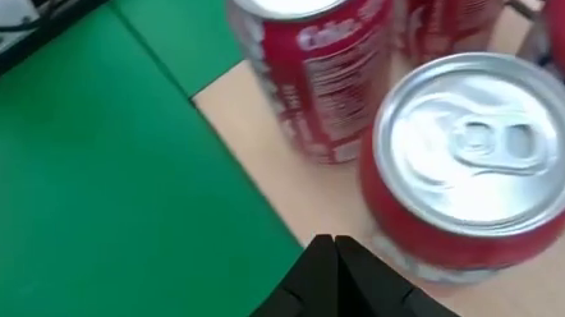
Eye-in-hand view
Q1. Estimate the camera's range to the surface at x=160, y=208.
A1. ~12.4 inches

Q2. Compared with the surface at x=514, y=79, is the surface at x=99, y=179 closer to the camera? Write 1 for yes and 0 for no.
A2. 0

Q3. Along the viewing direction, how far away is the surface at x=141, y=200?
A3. ~12.6 inches

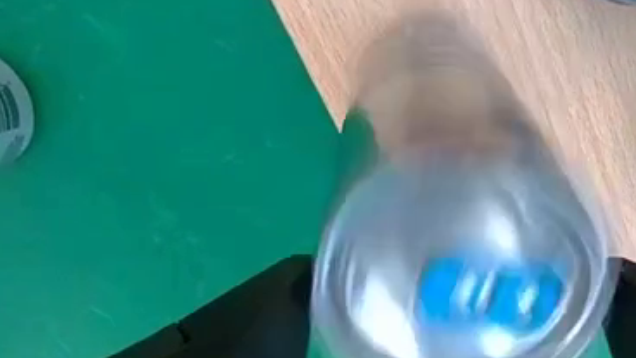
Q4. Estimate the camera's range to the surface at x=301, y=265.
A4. ~4.0 inches

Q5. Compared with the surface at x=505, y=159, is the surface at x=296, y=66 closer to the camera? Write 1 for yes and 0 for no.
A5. 0

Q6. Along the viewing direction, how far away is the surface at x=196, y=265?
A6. ~11.7 inches

